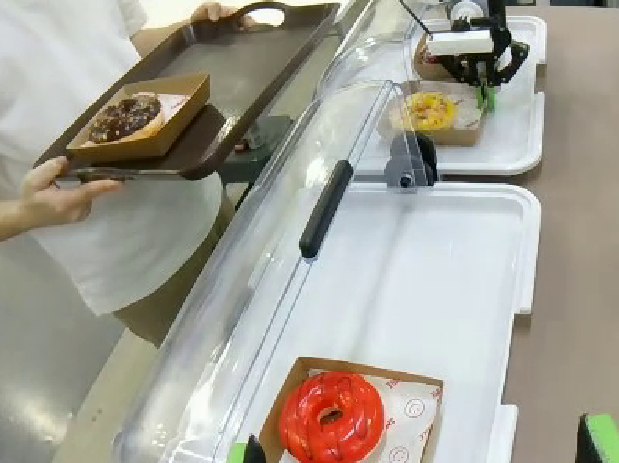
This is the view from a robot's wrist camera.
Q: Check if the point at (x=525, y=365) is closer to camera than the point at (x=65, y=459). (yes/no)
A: yes
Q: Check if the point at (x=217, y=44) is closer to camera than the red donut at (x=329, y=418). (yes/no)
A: no
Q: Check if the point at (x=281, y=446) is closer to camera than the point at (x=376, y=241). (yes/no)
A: yes
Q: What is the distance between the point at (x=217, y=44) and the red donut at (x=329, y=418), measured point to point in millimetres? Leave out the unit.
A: 554
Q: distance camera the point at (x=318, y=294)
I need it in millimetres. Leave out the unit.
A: 609
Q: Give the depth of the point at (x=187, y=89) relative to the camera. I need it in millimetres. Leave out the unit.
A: 618
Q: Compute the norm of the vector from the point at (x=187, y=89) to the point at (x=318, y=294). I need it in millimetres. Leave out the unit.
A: 271
